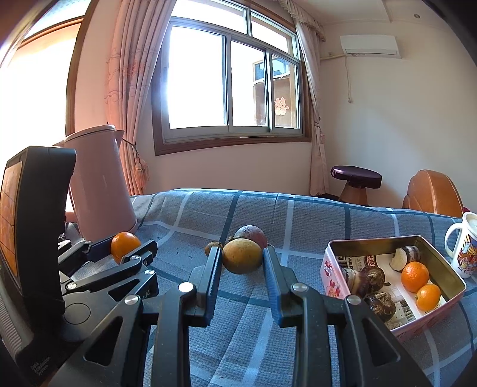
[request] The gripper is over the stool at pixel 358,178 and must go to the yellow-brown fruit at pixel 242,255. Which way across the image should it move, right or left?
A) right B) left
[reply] B
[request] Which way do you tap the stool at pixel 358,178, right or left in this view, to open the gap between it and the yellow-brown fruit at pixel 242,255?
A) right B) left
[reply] A
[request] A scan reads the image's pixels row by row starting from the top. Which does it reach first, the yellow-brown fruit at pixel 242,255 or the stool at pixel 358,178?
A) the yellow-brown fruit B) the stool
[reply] B
